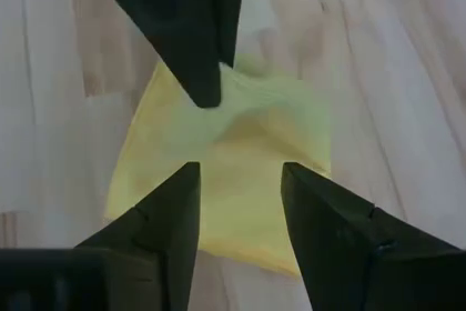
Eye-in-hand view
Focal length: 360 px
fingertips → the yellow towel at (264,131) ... 180 millimetres.
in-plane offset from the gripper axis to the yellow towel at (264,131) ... 34 millimetres to the right, 58 millimetres down.
